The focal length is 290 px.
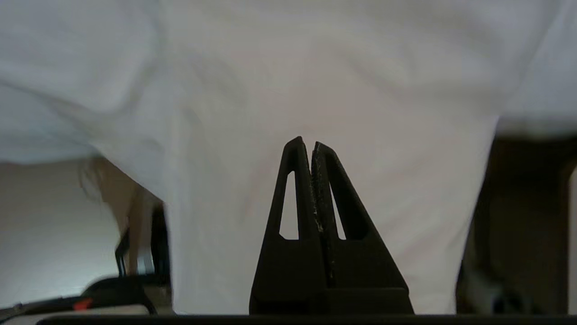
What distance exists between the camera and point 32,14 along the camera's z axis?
21.9cm

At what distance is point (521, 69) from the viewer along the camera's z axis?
27.8 centimetres

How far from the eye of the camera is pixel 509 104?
0.293 meters

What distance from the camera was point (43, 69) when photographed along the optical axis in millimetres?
239

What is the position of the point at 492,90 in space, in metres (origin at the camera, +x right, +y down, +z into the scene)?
(0.195, -0.071, 0.278)

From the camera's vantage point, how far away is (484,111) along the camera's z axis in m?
0.283

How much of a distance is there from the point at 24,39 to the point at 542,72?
45.5 centimetres

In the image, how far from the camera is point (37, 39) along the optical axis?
22.8cm

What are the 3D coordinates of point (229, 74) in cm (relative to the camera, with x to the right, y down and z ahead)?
(-4.9, -7.2, 23.4)

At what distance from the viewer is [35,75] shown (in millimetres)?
239

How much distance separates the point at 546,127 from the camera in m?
0.316

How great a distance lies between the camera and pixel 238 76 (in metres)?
0.235

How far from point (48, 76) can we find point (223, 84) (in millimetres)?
149

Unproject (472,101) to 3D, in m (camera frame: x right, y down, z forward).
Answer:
(0.173, -0.060, 0.275)
